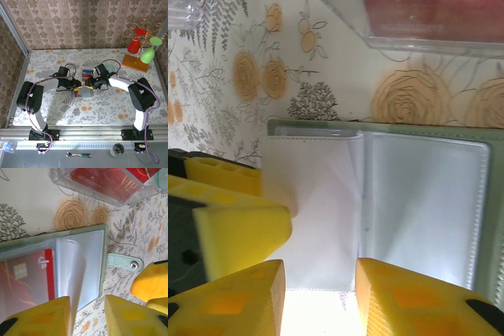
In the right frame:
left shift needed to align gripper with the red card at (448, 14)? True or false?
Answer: False
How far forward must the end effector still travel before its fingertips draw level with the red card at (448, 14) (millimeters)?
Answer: 40
